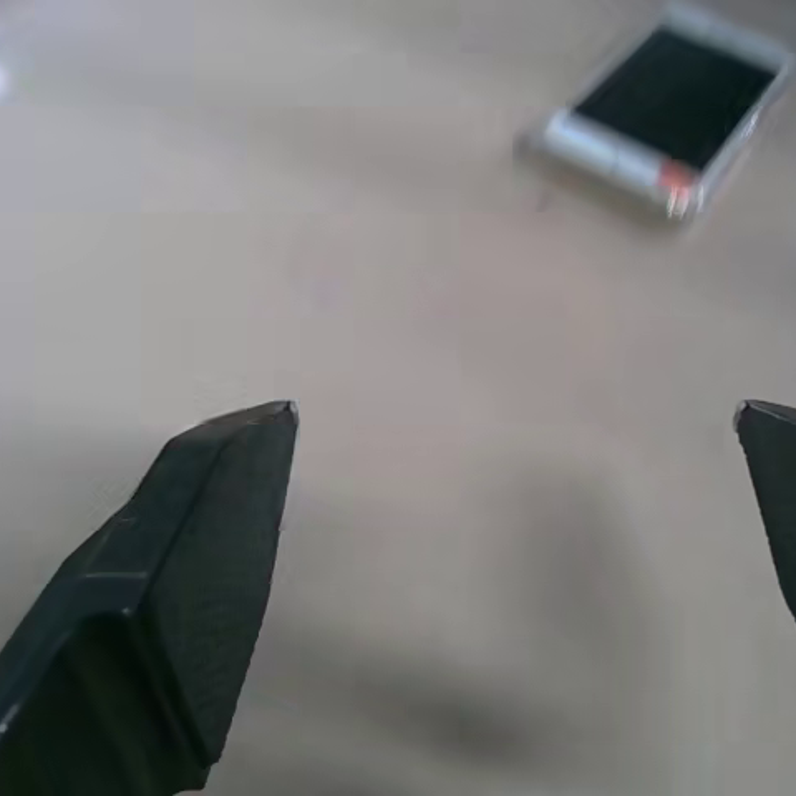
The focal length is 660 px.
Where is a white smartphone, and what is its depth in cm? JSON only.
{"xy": [664, 123], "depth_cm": 23.1}
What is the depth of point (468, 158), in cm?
22.0
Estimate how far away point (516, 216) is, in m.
0.205
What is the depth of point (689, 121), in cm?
23.3
